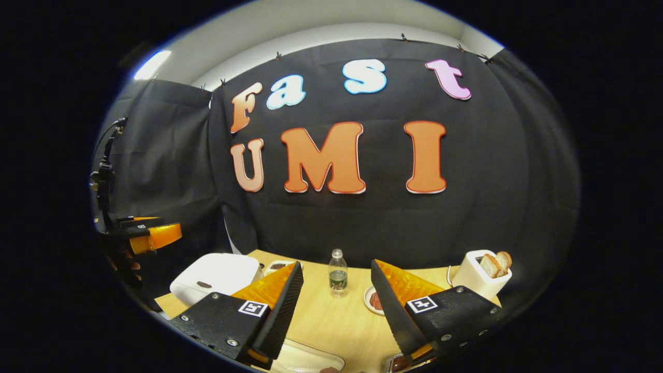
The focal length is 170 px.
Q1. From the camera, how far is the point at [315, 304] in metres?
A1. 0.412 metres.

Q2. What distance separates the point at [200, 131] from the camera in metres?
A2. 0.656 metres.

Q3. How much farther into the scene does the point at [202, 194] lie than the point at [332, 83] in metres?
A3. 0.159 metres.

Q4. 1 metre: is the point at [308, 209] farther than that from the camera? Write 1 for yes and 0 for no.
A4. 0

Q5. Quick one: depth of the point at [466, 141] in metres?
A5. 0.452 metres.

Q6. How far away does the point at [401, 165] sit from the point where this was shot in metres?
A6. 0.556 metres.

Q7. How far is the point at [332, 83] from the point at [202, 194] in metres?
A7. 0.930 metres.

